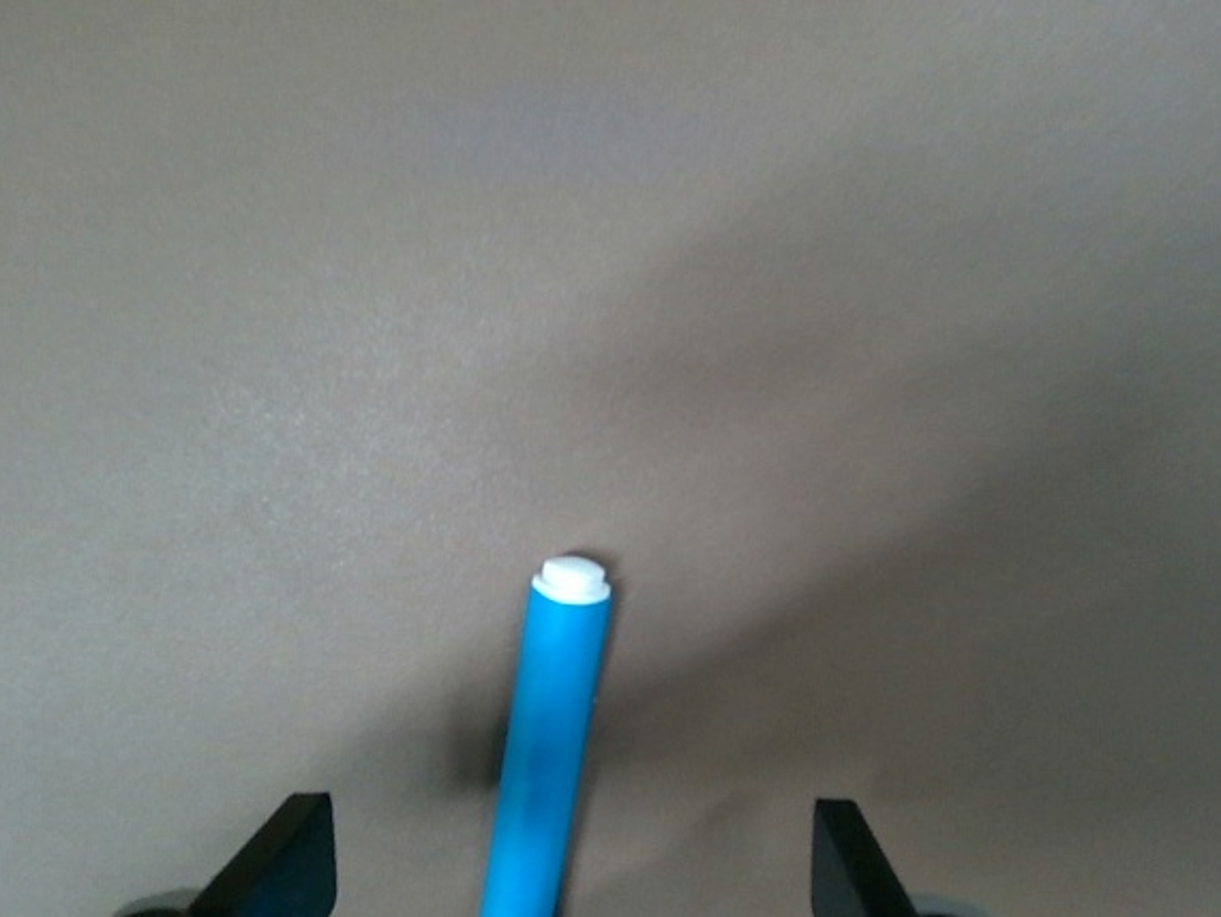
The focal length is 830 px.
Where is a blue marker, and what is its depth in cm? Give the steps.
Location: (568, 600)
Opposite edges: (499, 788), (575, 801)
Apparent size = √((575 − 499)² + (801 − 788)²) = 77 px
Real size ≈ 1.6 cm
Depth = focal length × real size ÷ apparent size = 830 × 1.6 ÷ 77 = 17.2 cm
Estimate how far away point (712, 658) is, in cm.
17.2
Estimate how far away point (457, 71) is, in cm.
15.5
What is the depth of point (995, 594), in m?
0.17
